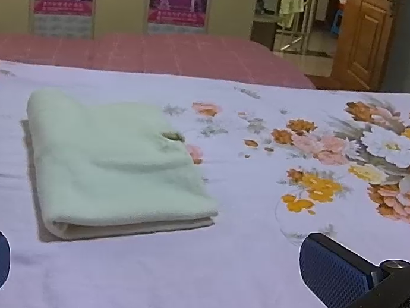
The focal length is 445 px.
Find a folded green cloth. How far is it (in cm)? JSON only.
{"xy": [115, 165], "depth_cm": 50.8}
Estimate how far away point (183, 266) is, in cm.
40.8
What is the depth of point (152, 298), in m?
0.36
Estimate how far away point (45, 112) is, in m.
0.58
